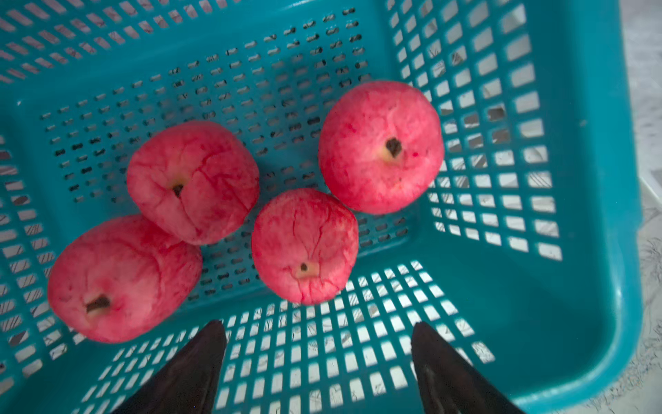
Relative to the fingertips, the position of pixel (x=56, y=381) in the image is lower.
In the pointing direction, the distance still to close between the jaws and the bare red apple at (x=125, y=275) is 3.3 centimetres.
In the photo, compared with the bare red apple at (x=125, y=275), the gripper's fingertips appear lower.
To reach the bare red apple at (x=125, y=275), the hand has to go left.
